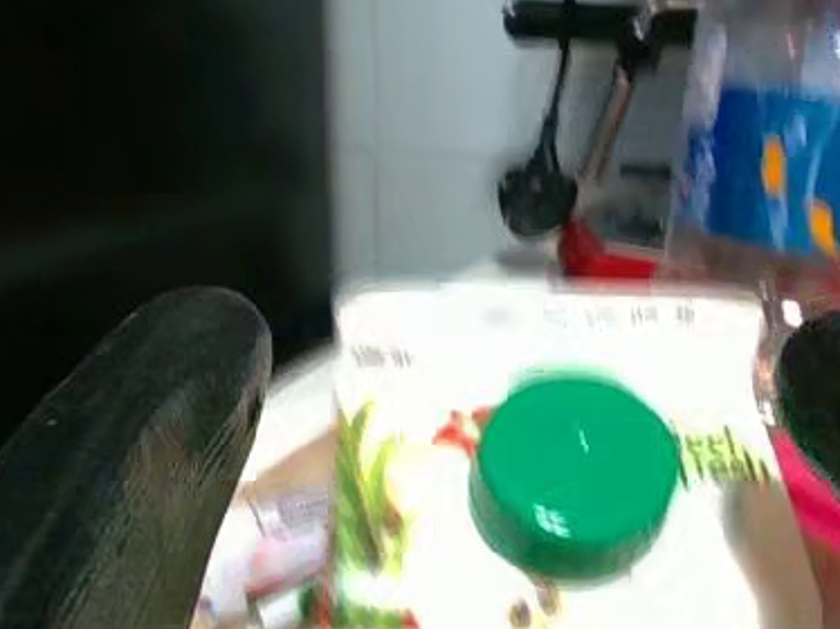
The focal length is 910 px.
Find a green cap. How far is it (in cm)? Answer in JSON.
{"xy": [578, 459], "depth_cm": 11.6}
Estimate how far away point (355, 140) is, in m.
0.682
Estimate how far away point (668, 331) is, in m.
0.135
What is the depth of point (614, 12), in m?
0.471
